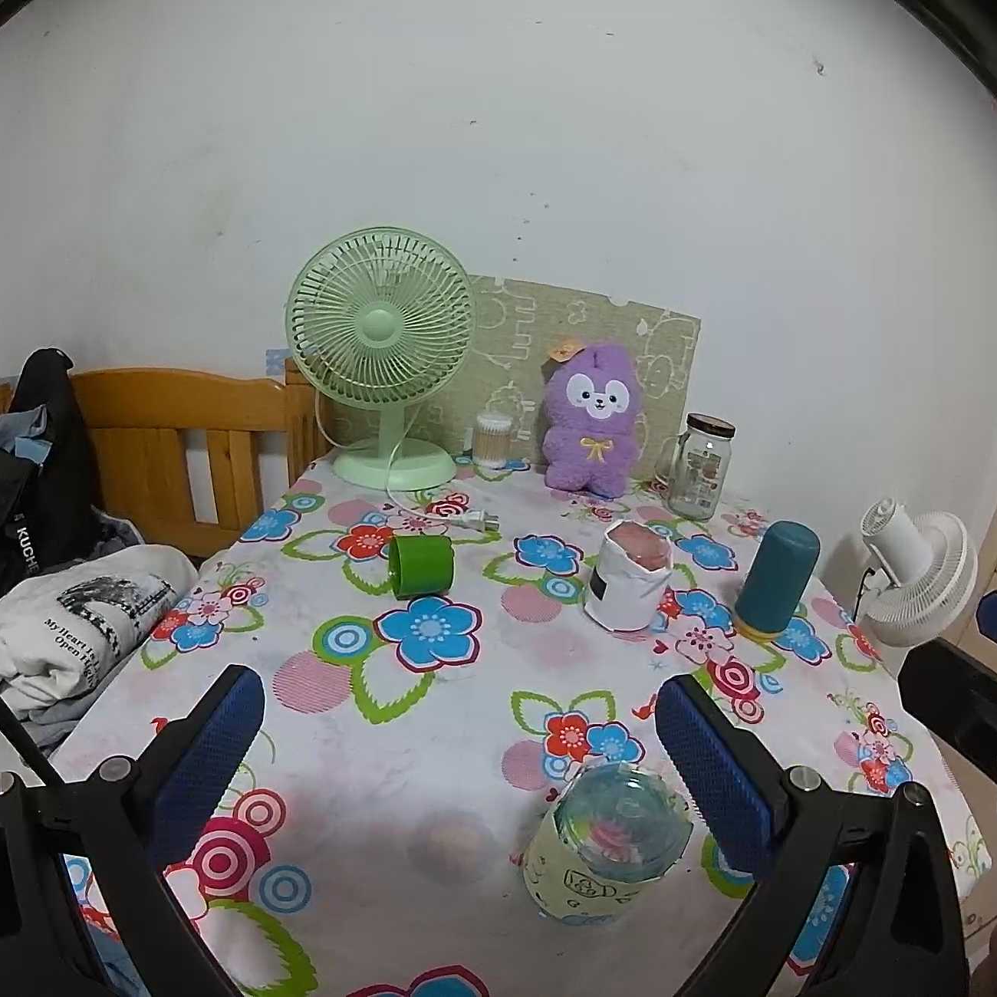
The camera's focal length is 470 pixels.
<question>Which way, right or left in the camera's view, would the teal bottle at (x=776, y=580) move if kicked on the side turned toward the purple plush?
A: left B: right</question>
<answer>B</answer>
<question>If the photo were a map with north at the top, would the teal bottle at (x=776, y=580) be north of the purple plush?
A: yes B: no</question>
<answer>B</answer>
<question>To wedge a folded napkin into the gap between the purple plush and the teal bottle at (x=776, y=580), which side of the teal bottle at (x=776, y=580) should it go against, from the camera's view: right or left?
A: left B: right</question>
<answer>A</answer>
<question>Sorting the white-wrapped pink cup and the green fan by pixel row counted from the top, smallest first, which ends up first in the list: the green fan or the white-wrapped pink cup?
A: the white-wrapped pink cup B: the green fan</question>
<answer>B</answer>
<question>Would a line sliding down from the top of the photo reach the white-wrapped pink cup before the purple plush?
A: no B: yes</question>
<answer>A</answer>
